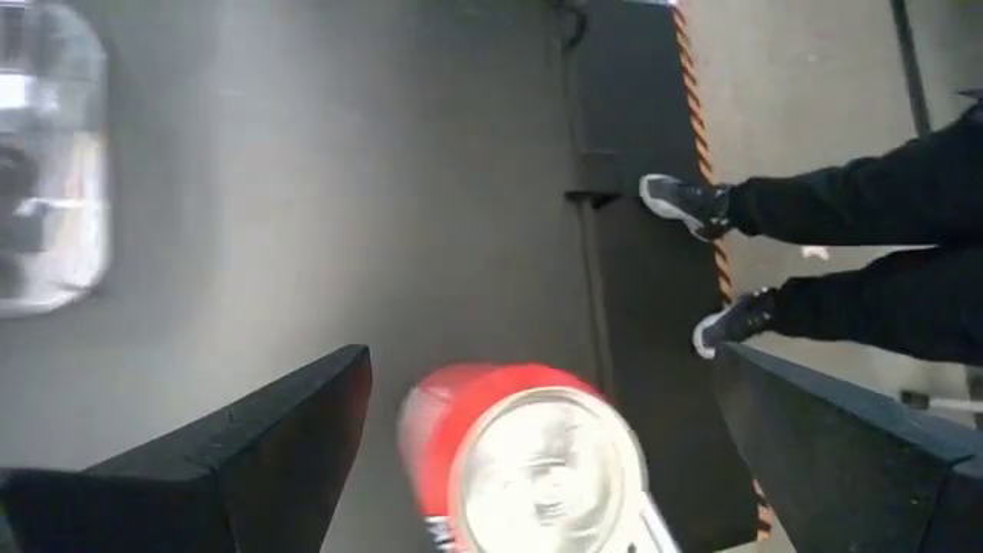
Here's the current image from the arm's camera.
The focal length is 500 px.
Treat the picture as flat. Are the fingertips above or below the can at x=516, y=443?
above
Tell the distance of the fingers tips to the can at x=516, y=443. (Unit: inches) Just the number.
1.2
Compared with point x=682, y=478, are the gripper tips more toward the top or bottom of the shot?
top
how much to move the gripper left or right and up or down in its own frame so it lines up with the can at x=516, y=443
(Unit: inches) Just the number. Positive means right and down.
-0.2, 1.1
